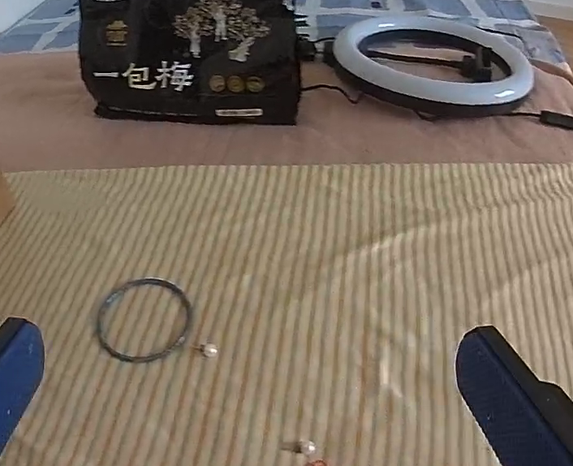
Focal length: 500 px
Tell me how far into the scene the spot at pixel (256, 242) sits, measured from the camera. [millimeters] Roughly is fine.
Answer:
about 395 mm
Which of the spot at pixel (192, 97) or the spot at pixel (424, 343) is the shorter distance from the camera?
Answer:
the spot at pixel (424, 343)
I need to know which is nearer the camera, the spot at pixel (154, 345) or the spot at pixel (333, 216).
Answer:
the spot at pixel (154, 345)
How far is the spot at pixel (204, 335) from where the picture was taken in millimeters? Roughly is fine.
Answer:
about 338 mm
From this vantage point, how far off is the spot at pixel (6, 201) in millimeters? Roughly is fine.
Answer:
about 418 mm
